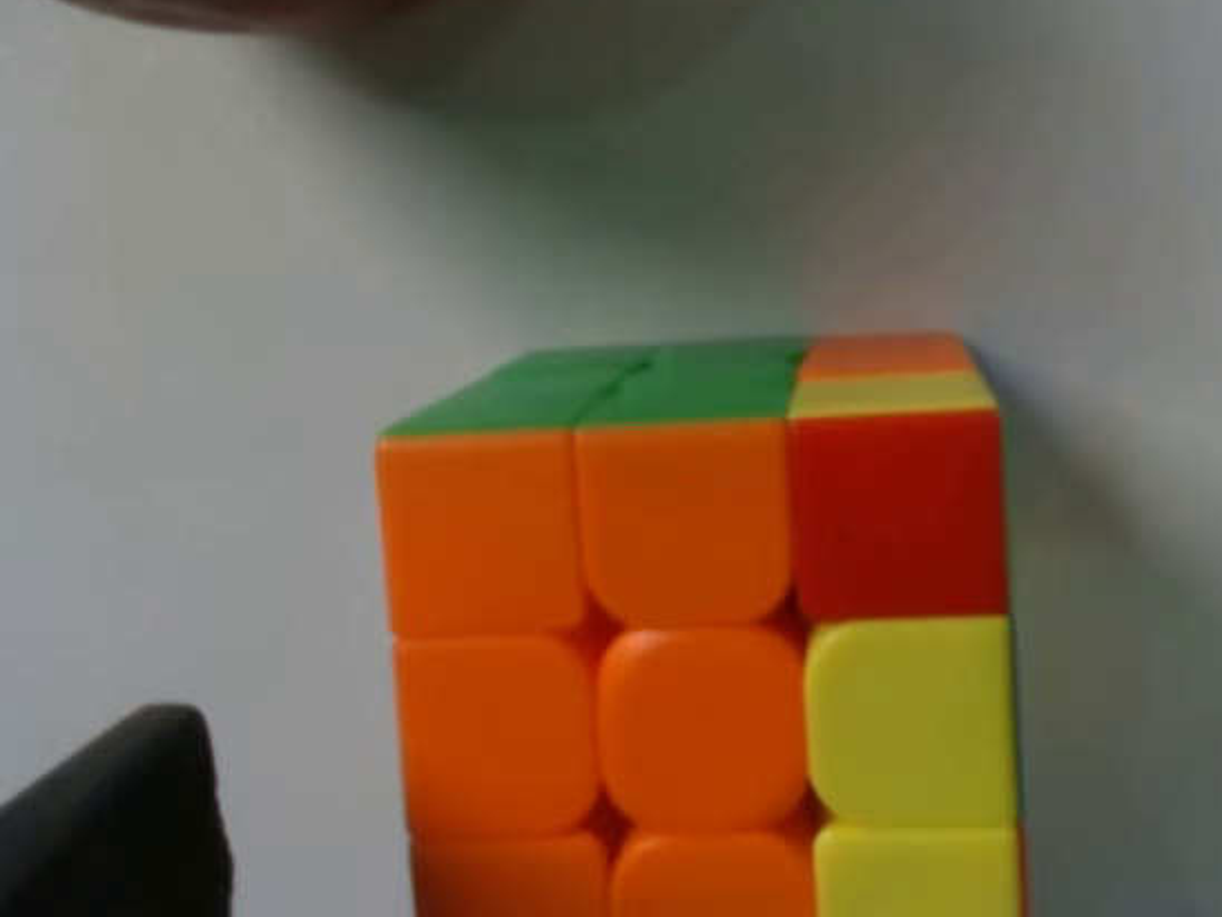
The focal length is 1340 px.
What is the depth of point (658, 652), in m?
0.12
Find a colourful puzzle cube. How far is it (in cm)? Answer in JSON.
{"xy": [701, 625], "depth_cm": 11.6}
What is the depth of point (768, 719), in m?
0.12
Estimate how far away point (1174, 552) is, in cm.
16.7
